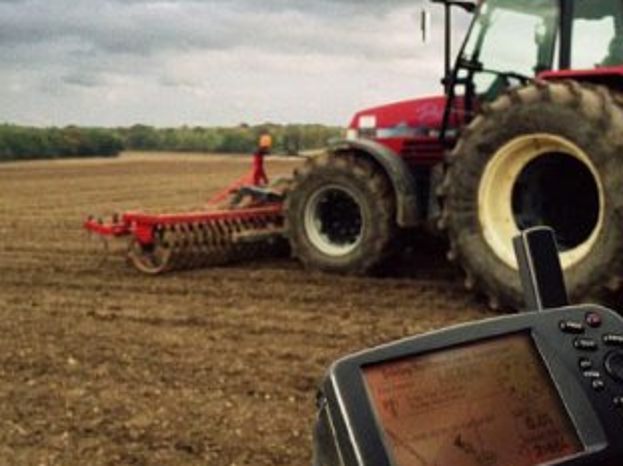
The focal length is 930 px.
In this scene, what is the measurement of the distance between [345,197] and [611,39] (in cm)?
232

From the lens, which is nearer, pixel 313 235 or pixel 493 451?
pixel 493 451

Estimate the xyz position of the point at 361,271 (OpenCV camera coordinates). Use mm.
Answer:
(379, 287, 6993)

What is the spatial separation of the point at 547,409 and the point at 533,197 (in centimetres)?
485

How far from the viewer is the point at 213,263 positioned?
7.83m

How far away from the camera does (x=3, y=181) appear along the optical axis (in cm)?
2373

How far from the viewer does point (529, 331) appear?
3.57 ft

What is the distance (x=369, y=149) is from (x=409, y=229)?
2.43 feet

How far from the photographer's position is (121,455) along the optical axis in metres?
3.59

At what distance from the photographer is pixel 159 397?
4304 millimetres

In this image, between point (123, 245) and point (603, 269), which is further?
point (123, 245)

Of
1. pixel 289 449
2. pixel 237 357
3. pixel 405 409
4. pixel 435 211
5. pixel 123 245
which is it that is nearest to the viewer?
pixel 405 409

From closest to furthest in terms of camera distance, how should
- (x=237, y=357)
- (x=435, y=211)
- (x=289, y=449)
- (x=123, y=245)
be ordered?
(x=289, y=449)
(x=237, y=357)
(x=435, y=211)
(x=123, y=245)

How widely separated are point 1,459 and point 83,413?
55 cm

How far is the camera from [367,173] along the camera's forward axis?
6.85 metres

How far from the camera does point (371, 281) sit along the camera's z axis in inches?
273

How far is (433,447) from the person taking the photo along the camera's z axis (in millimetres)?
952

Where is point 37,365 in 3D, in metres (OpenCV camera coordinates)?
(-1.43, 0.69, 4.94)

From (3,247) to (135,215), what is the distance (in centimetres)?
278

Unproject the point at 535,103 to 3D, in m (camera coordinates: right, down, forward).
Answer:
(1.30, -0.75, 5.35)

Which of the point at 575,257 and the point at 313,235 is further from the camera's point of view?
the point at 313,235

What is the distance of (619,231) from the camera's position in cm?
504

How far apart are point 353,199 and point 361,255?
0.42 meters
